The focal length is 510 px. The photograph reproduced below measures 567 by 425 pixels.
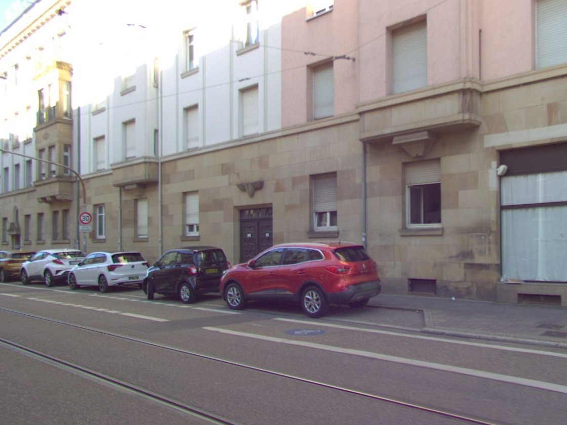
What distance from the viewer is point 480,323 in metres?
9.30

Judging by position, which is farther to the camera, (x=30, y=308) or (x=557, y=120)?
(x=30, y=308)

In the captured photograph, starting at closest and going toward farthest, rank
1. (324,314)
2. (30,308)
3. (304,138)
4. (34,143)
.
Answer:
(324,314), (30,308), (304,138), (34,143)

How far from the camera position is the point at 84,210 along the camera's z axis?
2921 centimetres

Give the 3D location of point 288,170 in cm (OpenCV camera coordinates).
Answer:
(19, -139, 1720)

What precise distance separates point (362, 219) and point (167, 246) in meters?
10.9

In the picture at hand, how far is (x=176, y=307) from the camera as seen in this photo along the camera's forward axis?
1439 cm

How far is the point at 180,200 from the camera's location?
869 inches

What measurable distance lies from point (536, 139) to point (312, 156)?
23.3ft

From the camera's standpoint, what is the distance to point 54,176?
1191 inches

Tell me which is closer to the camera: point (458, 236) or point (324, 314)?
point (324, 314)

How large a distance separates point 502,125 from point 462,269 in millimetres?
3563

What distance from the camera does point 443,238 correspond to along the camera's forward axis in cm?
1279

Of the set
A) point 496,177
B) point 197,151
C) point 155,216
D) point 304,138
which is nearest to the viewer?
point 496,177

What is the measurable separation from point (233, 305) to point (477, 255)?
6205 mm

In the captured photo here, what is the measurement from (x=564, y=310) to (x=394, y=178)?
557cm

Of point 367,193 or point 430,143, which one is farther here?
point 367,193

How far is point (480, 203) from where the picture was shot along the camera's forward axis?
12.1 metres

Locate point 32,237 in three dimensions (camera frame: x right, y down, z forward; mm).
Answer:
(-16388, 1637, 34958)

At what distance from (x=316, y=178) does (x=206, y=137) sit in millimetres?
6208

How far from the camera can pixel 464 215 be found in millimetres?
12382

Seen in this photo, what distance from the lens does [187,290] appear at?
14311mm

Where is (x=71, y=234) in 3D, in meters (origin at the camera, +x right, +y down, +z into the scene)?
(-12.16, 1.25, 30.46)
